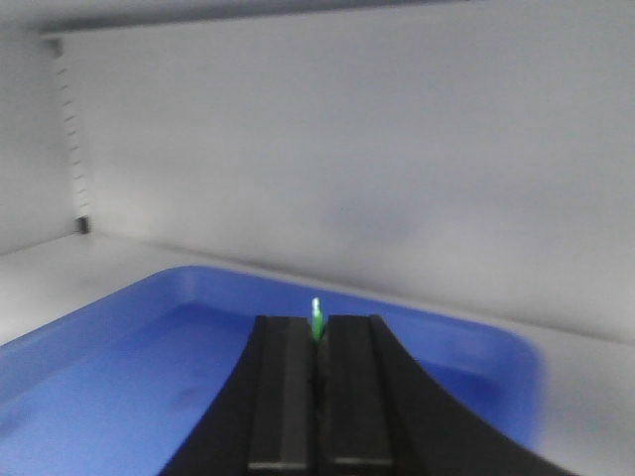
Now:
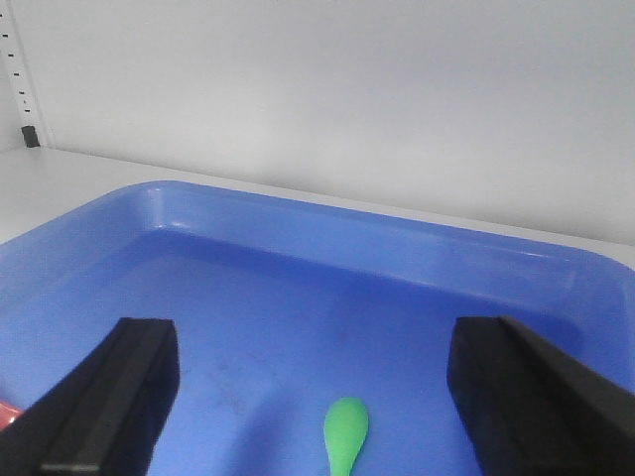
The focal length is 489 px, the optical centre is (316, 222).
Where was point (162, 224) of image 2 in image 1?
[192, 299]
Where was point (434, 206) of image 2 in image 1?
[410, 292]
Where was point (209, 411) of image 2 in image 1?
hidden
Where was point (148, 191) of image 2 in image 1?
[183, 273]
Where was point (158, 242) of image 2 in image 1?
[187, 314]
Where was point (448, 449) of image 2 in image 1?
hidden
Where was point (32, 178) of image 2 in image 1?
[86, 260]
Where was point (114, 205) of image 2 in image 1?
[156, 284]
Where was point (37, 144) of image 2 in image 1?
[89, 231]
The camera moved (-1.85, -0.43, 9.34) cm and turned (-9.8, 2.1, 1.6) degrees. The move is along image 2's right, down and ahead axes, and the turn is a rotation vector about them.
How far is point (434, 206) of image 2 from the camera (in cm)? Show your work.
Same point in image 1: (410, 292)
Lens distortion: small
Corrected for the turn = (410, 292) rotated by (9.8, -2.1, -1.6) degrees = (391, 205)
Disparity in x = 391 − 434 = -43 px
Pixels from centre = 391 − 316 = 75 px
Depth = (focal length × move right − pixels from centre × move ahead) / disparity = (489 × (-1.85) − 75 × 9.34) / (-43) = (-904.65 − 700.5) / (-43) = -1605.15 / (-43) = 37.3 cm
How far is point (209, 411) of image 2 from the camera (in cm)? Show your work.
Same point in image 1: hidden, so can't triangulate
Depth ≈ 20.7 cm
